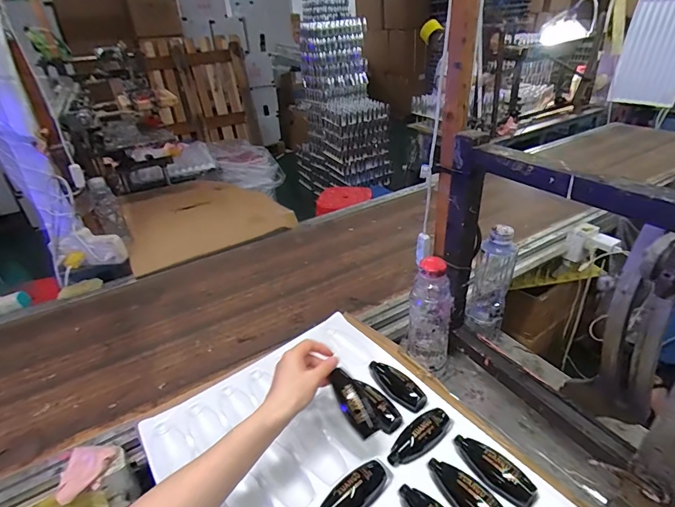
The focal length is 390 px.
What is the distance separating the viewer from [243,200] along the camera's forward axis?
1.373m

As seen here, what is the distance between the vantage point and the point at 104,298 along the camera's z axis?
1.014m

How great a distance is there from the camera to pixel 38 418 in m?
0.697

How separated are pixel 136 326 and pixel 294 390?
0.615 meters

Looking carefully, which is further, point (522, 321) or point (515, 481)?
point (522, 321)

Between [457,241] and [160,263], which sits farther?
[160,263]

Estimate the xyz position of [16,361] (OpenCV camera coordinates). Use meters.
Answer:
(-0.690, 0.230, 0.837)

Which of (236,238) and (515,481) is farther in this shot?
(236,238)

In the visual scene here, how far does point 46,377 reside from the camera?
785 millimetres

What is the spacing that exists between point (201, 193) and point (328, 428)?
3.749 feet

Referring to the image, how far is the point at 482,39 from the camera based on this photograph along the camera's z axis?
1762mm

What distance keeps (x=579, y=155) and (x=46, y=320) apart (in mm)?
2200

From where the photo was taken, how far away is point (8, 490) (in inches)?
22.81

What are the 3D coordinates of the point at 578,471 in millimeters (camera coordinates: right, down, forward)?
(309, 279, 500)

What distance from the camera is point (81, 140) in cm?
151.6

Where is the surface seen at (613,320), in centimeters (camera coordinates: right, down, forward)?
(33.8, 8.2, 47.8)

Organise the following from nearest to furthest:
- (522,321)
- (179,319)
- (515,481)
(515,481) → (179,319) → (522,321)

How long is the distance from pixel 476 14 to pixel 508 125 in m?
1.800

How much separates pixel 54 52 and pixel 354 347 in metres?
2.166

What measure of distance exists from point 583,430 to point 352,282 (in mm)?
580

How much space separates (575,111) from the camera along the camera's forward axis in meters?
2.371

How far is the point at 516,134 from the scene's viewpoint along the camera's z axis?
6.595ft

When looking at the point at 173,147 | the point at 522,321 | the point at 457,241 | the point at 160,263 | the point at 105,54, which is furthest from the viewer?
the point at 173,147
